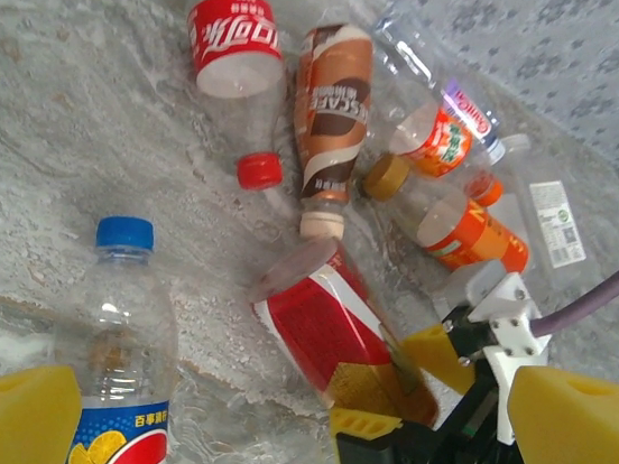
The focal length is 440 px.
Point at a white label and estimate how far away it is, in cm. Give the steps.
Location: (562, 237)
Endpoints: (545, 183), (570, 263)
Size in pixels = sqrt((570 - 545)^2 + (263 - 183)^2) = 84 px
Real size: about 8.3 cm
Depth = focal length * real size / size in pixels = 440 * 8.3 / 84 = 43.5 cm
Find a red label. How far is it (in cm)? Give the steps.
Location: (232, 22)
Endpoints: (190, 36), (272, 21)
Size in pixels = sqrt((272 - 190)^2 + (36 - 21)^2) = 83 px
Real size: about 5.8 cm
Depth = focal length * real size / size in pixels = 440 * 5.8 / 83 = 30.7 cm
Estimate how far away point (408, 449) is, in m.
0.21
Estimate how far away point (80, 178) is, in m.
0.27
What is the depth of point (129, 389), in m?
0.21
